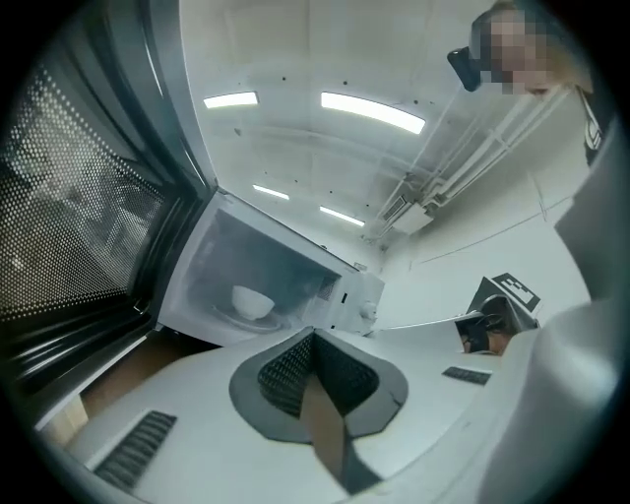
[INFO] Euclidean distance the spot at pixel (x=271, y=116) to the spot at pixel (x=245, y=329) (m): 3.53
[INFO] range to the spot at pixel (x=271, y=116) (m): 2.25
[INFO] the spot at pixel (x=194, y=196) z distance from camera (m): 0.14
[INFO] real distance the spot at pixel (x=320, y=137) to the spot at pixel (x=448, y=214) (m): 2.76
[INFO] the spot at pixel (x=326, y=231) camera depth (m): 4.78
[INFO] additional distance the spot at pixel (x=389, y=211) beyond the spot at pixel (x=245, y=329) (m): 2.79
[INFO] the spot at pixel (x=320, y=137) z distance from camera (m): 2.39
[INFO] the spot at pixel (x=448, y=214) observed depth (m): 2.13
